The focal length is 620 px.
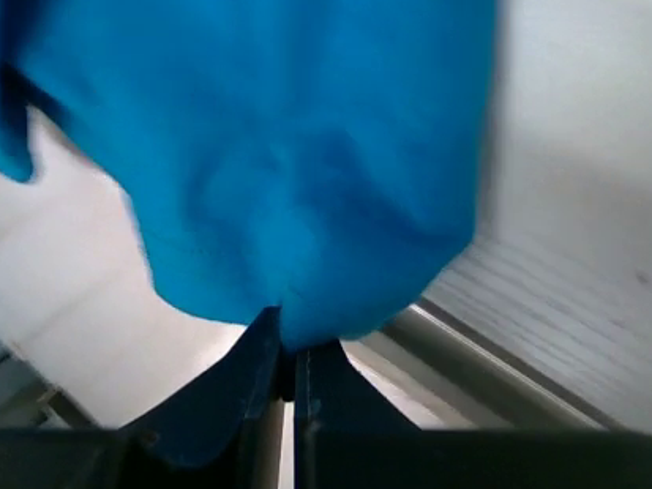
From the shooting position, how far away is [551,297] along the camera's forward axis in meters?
0.12

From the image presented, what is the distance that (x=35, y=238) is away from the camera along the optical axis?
0.36 metres

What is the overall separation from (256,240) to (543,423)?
0.08 m

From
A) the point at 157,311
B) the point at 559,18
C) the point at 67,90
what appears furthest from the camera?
the point at 157,311

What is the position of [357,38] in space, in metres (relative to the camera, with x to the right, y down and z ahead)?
(0.006, -0.037, 0.111)

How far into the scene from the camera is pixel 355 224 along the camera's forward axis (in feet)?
0.43

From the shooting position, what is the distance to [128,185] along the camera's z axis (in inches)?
7.34

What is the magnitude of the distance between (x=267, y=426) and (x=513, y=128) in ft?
0.21

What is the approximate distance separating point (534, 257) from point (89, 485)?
102mm

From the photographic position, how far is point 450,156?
0.372 feet

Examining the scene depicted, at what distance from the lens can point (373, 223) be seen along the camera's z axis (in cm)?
13.2

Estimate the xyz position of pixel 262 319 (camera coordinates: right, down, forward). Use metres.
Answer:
(-0.013, 0.016, 0.132)

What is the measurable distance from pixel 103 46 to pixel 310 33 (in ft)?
0.23

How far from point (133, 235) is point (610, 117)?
0.20 m

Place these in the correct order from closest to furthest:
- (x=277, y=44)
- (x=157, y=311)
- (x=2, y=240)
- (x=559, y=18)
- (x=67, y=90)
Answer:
(x=559, y=18) < (x=277, y=44) < (x=67, y=90) < (x=157, y=311) < (x=2, y=240)

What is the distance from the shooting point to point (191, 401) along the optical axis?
0.09m

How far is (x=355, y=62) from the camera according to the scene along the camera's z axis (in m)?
0.11

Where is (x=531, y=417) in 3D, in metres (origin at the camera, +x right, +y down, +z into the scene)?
(0.050, 0.043, 0.151)

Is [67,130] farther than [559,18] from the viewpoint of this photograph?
Yes

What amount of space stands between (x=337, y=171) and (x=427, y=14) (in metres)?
0.04

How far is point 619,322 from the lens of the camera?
4.55 inches

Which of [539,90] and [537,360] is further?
[537,360]

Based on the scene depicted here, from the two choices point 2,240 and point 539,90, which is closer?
point 539,90
